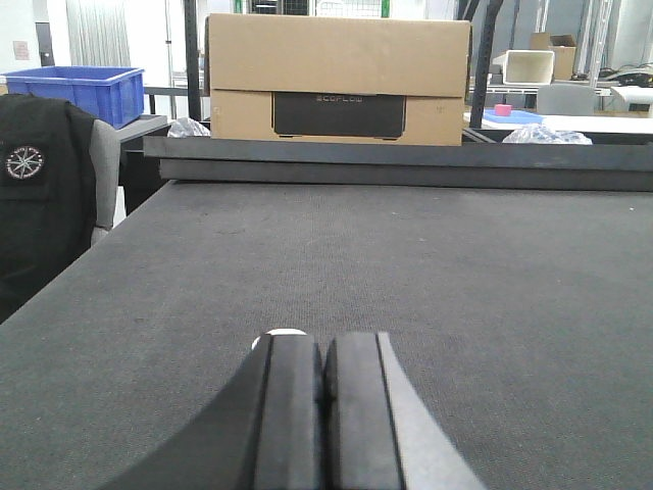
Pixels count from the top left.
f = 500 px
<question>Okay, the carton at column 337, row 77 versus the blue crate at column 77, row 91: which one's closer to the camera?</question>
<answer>the carton</answer>
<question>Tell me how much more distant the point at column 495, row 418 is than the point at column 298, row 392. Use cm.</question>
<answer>25.6 cm</answer>
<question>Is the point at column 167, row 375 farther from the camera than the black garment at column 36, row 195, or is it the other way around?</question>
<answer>the black garment at column 36, row 195</answer>
